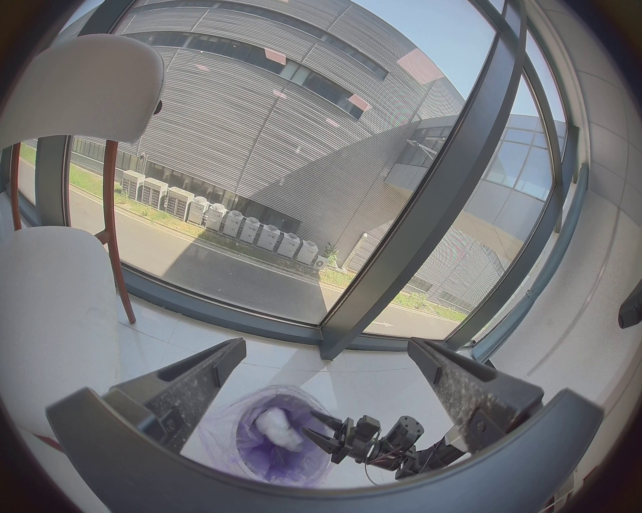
Depth estimate for pixel 451,171, please. around 422mm
Has pixel 281,297 got more than 300mm of space between it and the camera? Reply YES or NO. YES
Tell me the distance from the camera to pixel 271,140. around 448mm
Can you tell how far pixel 409,205 is from the camera? around 543mm
How far do you reckon pixel 271,140 is from pixel 373,237? around 481mm
